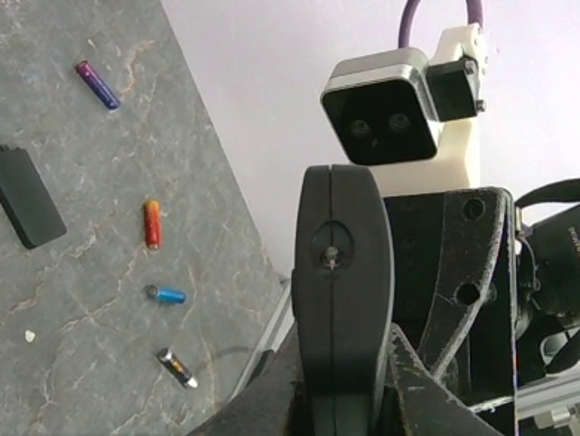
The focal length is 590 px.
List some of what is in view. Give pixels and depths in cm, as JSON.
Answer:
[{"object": "dark battery", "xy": [179, 369], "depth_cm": 44.8}, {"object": "red-orange battery", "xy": [152, 222], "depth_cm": 49.3}, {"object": "flat black cover", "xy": [24, 195], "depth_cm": 35.9}, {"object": "light-blue battery", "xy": [167, 293], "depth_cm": 47.2}, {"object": "purple battery", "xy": [98, 85], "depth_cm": 49.4}, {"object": "remote", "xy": [342, 253], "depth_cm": 7.9}]

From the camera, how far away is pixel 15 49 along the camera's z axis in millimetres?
414

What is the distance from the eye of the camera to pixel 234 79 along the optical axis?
77.7 cm

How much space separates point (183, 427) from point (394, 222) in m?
0.28

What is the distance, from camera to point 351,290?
7.7 centimetres

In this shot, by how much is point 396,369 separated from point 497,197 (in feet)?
0.38

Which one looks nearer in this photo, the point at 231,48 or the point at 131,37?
the point at 131,37

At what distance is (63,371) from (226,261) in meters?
0.31

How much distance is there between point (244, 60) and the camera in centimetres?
77.0

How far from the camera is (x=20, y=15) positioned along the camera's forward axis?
43.6 cm

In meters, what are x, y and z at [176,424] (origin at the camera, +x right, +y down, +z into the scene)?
(-0.082, 0.151, 0.426)

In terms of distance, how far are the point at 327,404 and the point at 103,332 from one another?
335mm

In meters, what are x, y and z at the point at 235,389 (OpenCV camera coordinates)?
(-0.050, 0.159, 0.539)

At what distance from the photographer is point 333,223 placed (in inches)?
3.18

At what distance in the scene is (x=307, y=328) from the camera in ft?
0.25

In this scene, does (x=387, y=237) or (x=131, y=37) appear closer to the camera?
(x=387, y=237)

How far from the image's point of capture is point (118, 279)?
42.6cm

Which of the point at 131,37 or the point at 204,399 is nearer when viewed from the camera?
the point at 204,399
